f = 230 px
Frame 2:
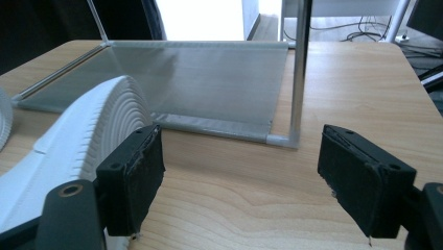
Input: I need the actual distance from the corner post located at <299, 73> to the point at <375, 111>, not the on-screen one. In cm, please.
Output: Close to 15.7 cm.
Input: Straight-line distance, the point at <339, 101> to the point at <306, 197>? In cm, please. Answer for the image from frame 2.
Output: roughly 16.1 cm
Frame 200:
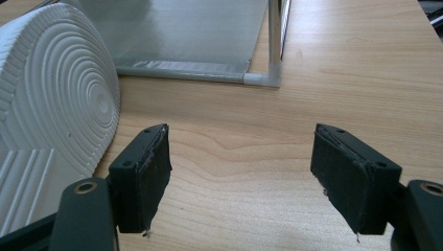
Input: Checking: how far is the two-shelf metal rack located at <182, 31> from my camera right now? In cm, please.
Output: It's roughly 31.5 cm from the lens.
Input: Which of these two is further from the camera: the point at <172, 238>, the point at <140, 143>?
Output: I'd go with the point at <172, 238>.
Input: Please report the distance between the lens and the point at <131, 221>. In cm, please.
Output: I'd estimate 7.1 cm.
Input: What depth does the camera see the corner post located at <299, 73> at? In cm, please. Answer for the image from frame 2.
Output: Close to 19.7 cm.
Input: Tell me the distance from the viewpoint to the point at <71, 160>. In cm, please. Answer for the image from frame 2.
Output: Roughly 14.0 cm from the viewpoint.
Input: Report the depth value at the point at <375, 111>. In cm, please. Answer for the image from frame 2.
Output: I'd say 28.5 cm.
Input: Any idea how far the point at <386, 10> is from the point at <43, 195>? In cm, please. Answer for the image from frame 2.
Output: About 198.4 cm, straight-line.
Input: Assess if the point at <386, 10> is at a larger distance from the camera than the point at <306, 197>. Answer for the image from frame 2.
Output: Yep
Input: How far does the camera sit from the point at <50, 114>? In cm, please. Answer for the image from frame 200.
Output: Estimated at 13.9 cm.
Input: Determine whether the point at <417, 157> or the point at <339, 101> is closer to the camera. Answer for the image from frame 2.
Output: Looks like the point at <417, 157>.
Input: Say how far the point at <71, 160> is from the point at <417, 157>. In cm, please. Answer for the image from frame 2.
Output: I'd say 30.6 cm.
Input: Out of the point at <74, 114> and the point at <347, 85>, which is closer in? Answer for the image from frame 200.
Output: The point at <74, 114> is nearer the lens.
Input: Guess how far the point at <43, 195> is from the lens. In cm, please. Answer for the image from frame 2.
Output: The camera is 12.7 cm from the point at <43, 195>.
